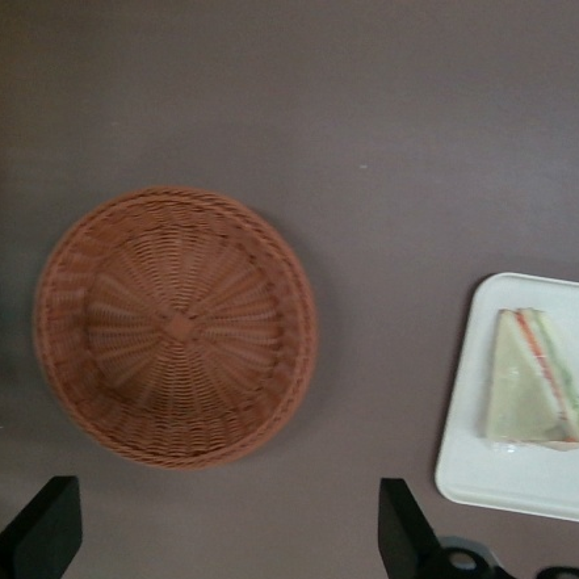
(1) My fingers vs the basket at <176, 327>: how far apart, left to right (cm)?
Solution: left 9.0 centimetres
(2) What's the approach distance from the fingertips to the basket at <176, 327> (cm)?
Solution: 40.1 centimetres
